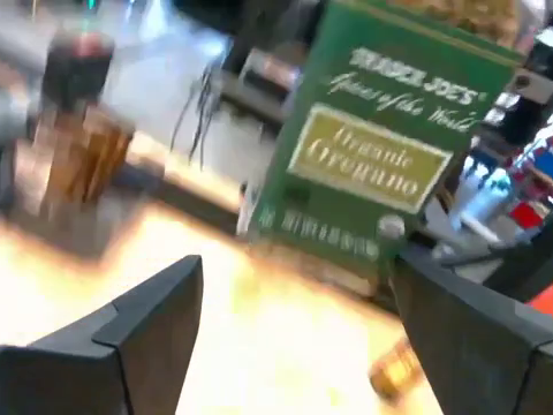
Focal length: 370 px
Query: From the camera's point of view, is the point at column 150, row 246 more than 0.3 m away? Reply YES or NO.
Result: YES
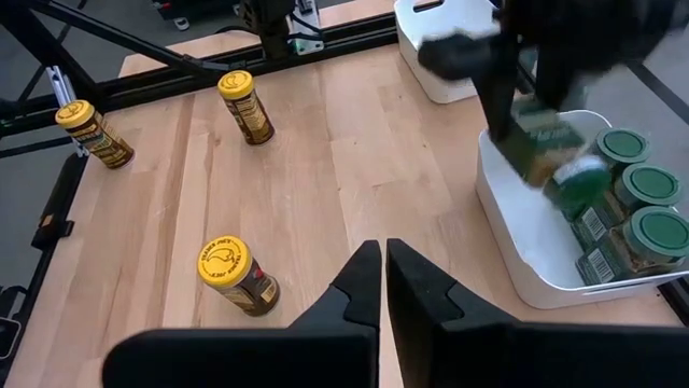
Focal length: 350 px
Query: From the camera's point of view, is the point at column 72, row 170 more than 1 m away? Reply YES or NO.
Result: NO
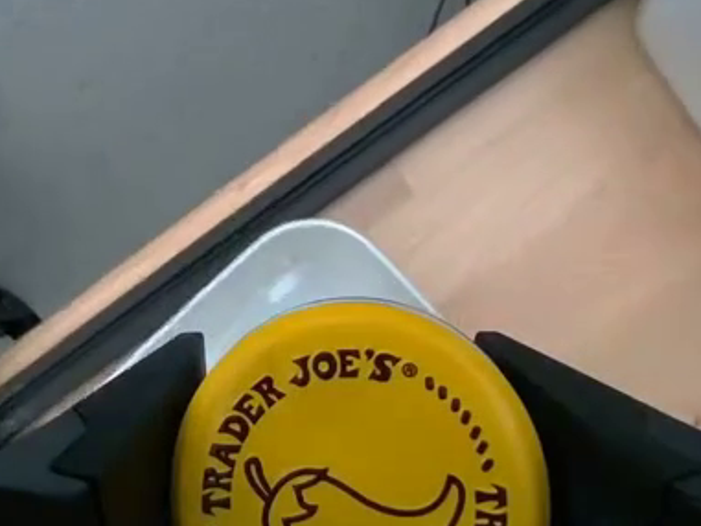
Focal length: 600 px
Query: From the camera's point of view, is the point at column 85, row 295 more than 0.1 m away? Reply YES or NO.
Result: YES
